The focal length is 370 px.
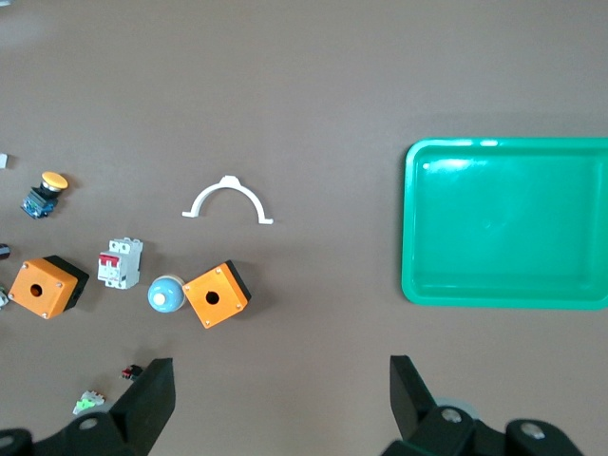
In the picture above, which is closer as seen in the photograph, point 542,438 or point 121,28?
point 542,438

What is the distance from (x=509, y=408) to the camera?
62.4 centimetres

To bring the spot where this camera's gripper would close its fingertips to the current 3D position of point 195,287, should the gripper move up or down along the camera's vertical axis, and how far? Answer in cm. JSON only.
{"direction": "down", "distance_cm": 3.1}

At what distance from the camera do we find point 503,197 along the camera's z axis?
58.8 centimetres

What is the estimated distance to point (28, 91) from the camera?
2.070ft

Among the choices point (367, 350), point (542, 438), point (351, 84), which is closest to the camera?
point (542, 438)

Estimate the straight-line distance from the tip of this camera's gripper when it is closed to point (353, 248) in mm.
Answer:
462

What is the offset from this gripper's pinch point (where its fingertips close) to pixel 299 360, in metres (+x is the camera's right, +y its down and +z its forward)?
(-0.001, 0.170, 0.480)

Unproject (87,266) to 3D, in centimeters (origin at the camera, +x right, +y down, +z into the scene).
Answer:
(-39.3, 6.7, 65.7)

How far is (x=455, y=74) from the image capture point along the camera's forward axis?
574 mm

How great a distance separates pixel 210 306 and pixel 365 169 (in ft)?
1.085

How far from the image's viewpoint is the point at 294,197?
61.4cm

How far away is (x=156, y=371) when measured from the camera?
13.5 centimetres

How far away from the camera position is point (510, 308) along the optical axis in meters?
0.582

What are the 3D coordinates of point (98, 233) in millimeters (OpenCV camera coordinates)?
(-369, 7, 649)

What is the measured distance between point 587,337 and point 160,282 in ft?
2.347

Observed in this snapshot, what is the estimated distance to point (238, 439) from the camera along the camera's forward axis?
670 millimetres

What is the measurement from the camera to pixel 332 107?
0.594 m

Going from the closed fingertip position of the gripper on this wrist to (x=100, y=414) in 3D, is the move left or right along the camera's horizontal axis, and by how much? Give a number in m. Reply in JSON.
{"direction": "left", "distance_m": 0.051}

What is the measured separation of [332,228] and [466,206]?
0.220 m

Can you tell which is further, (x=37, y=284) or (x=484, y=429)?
(x=37, y=284)

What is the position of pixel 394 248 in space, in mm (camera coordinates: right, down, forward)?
(147, 31, 610)

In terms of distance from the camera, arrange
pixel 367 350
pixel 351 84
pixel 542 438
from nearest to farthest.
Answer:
pixel 542 438
pixel 351 84
pixel 367 350

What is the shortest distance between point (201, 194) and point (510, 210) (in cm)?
50.3

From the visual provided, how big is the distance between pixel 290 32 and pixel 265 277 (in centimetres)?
40.4

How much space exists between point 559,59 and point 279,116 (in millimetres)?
441
